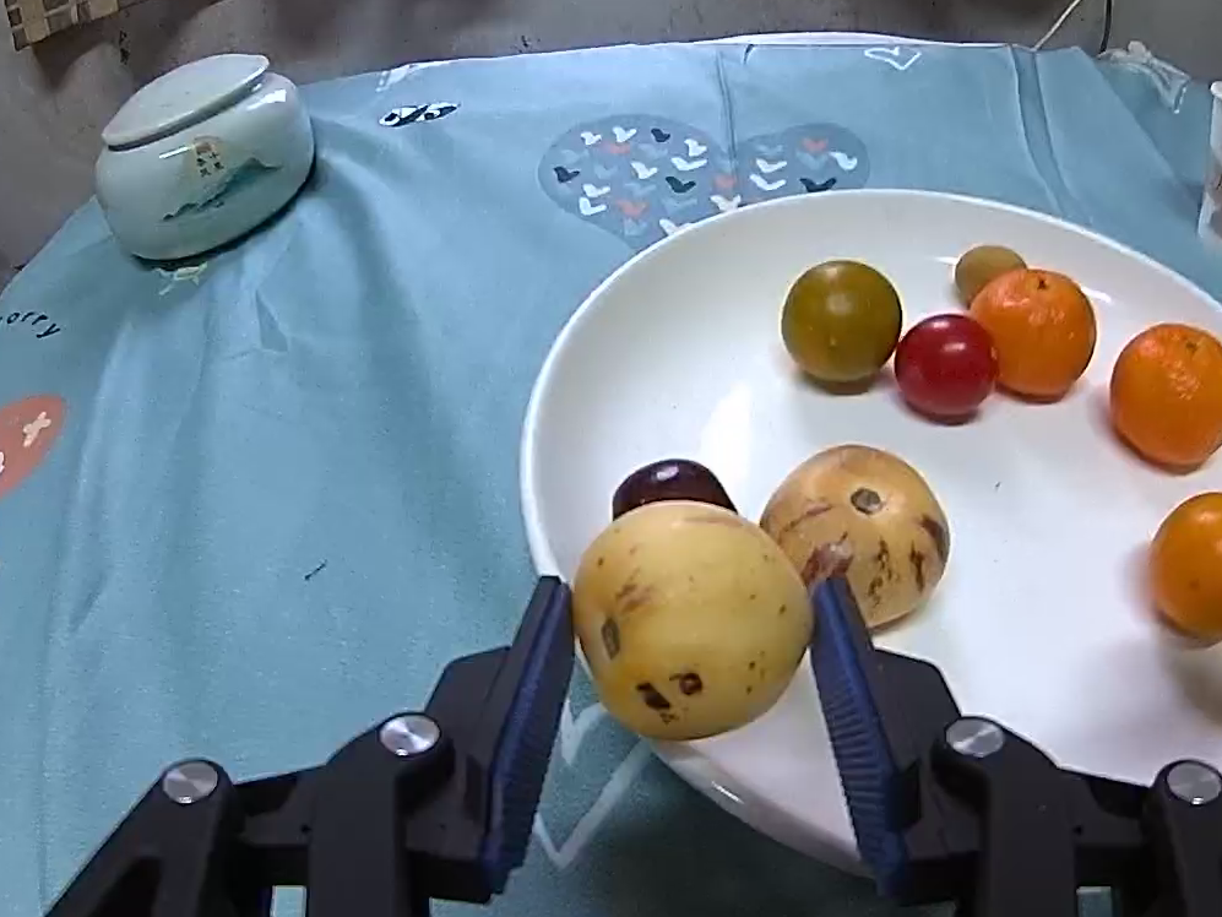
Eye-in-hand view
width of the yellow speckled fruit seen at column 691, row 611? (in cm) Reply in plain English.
The yellow speckled fruit seen at column 691, row 611 is approximately 3 cm in width.
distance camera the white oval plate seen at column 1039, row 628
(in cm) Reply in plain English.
Along the camera's viewing axis, the white oval plate seen at column 1039, row 628 is 18 cm out.
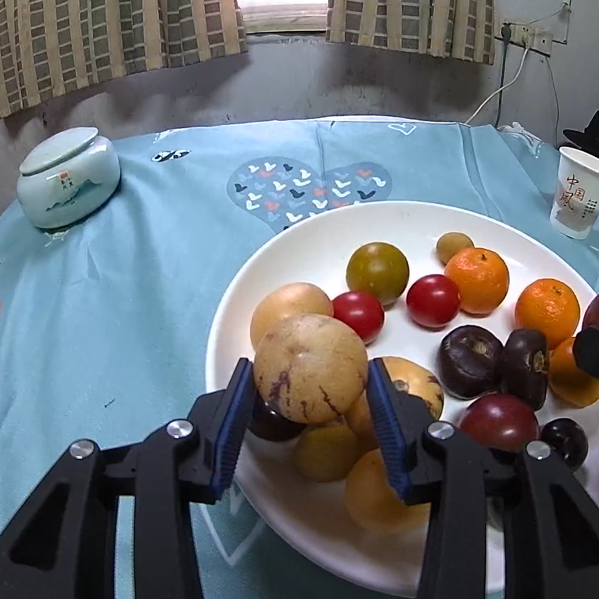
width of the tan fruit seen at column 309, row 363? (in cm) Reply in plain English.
The tan fruit seen at column 309, row 363 is approximately 4 cm in width.
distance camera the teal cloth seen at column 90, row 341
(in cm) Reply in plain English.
Along the camera's viewing axis, the teal cloth seen at column 90, row 341 is 20 cm out.
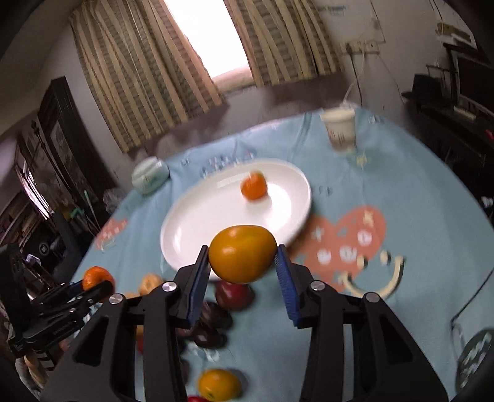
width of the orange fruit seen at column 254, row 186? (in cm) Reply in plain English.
The orange fruit seen at column 254, row 186 is approximately 5 cm in width.
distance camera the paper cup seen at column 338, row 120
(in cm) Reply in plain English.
Along the camera's viewing axis, the paper cup seen at column 338, row 120 is 29 cm out.
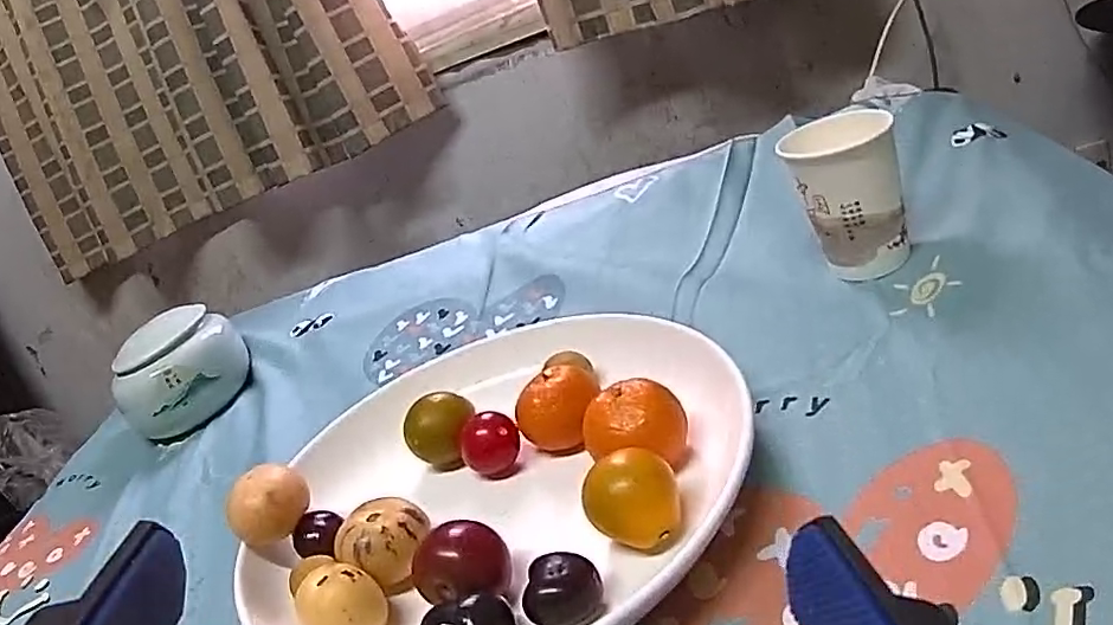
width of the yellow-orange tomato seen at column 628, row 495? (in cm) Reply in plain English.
The yellow-orange tomato seen at column 628, row 495 is approximately 4 cm in width.
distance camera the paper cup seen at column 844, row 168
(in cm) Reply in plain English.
Along the camera's viewing axis, the paper cup seen at column 844, row 168 is 35 cm out.
